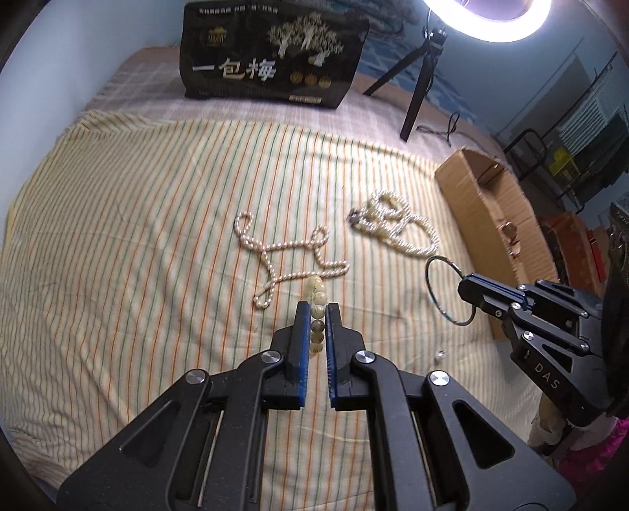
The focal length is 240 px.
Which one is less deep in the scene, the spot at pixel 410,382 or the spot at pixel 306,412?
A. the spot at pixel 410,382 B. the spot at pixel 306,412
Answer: A.
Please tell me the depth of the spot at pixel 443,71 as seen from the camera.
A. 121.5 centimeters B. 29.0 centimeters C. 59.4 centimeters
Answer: A.
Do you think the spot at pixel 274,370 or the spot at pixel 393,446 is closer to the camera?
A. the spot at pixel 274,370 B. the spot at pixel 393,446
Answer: B.
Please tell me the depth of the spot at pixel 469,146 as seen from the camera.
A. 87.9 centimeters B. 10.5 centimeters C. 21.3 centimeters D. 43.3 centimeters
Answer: D.
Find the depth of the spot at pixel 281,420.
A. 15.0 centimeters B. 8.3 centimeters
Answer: A.
